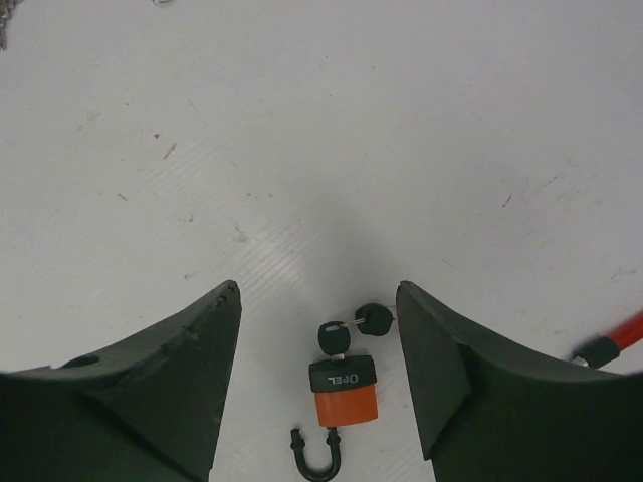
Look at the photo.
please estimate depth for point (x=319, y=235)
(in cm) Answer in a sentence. In this image, the depth of point (x=319, y=235) is roughly 29.7 centimeters.
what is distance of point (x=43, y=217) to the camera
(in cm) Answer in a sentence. The distance from the camera to point (x=43, y=217) is 29.4 centimeters.
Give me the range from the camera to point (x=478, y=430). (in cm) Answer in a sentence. Looking through the camera, point (x=478, y=430) is about 7.4 centimeters away.
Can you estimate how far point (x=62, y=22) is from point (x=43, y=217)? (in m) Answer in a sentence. From point (x=43, y=217) to point (x=62, y=22) it is 0.158 meters.
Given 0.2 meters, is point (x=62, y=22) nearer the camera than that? Nope.
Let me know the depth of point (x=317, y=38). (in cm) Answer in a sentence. The distance between the lens and point (x=317, y=38) is 31.3 centimeters.
